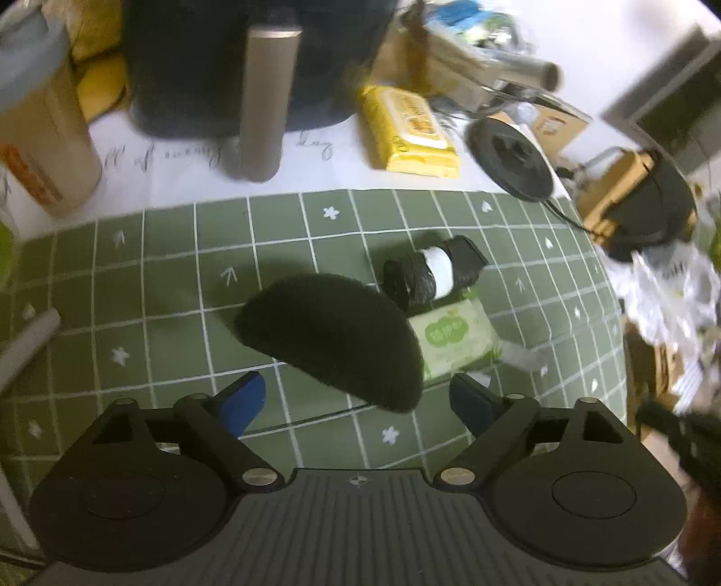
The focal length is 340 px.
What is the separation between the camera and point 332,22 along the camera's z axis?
0.623 feet

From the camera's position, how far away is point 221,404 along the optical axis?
0.336 ft

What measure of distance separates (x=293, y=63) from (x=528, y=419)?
22.7 cm

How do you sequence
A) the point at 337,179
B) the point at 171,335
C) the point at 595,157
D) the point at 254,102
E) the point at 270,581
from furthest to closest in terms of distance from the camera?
the point at 595,157
the point at 337,179
the point at 171,335
the point at 254,102
the point at 270,581

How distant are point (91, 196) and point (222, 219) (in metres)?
0.14

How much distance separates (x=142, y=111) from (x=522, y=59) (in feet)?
1.20

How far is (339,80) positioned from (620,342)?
0.51m

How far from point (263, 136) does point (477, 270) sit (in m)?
0.21

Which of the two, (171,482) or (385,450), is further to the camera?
(385,450)

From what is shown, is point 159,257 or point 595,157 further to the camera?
point 595,157

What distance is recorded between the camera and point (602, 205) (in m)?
0.44

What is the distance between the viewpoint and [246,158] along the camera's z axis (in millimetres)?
231

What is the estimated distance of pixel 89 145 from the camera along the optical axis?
189 millimetres

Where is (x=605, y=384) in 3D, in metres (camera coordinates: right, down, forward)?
(0.334, 0.113, 0.350)

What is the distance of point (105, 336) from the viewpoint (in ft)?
0.66

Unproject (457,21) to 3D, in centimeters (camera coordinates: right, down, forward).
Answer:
(10.8, -30.3, 25.6)

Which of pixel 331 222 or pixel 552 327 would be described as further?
pixel 552 327

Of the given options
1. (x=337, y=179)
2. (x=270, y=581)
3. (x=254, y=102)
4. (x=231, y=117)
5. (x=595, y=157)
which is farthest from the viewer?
(x=595, y=157)

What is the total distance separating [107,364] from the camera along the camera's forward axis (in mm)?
197

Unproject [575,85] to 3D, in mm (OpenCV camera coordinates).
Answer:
(625, -617, 660)

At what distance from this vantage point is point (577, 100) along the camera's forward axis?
719 mm

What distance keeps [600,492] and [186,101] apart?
0.34m

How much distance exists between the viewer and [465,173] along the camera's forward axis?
37.8cm
